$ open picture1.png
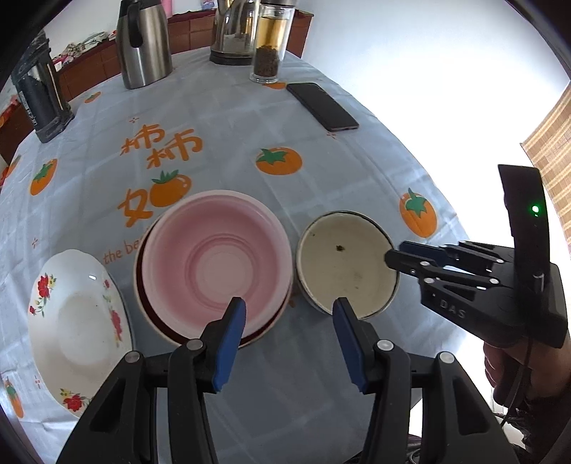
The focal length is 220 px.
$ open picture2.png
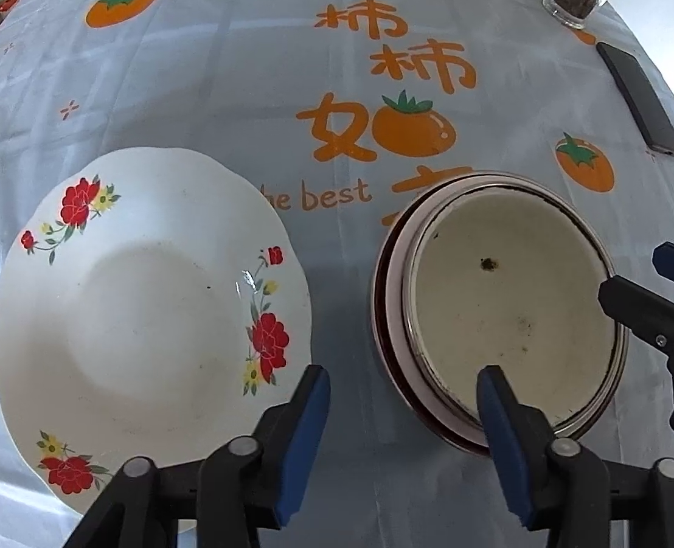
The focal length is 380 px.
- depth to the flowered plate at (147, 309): 17.1 cm
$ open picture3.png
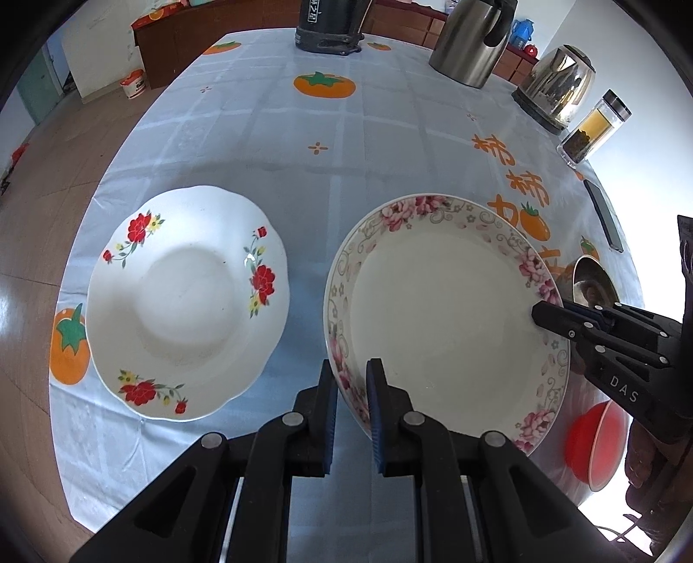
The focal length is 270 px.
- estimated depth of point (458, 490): 4.6 cm
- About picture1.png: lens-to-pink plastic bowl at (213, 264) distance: 20.1 cm
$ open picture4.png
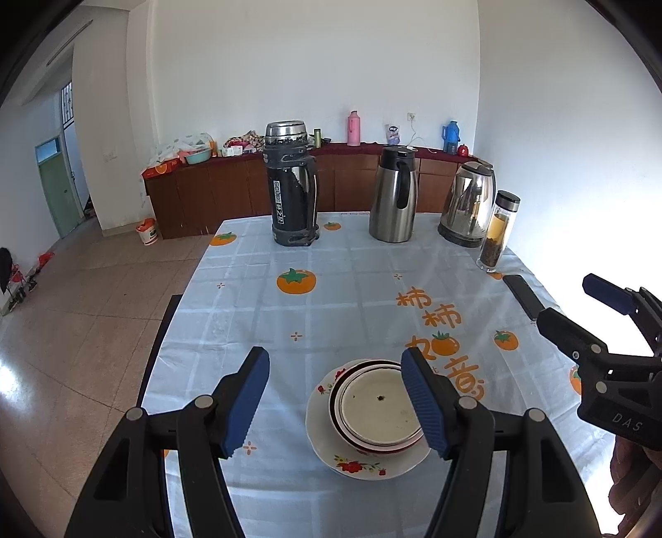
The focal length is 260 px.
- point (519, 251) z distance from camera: 180.0 cm
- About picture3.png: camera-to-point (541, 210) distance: 28.0 cm
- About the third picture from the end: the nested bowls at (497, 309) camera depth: 17.3 cm
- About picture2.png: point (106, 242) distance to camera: 17.3 cm
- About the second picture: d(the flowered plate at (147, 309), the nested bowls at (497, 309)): 17.6 cm
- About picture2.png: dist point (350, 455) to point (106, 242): 16.8 cm
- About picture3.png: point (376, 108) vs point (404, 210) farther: Point (376, 108)
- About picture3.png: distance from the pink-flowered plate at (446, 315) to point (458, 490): 12.5 cm
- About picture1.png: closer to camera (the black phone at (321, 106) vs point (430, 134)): The black phone at (321, 106)
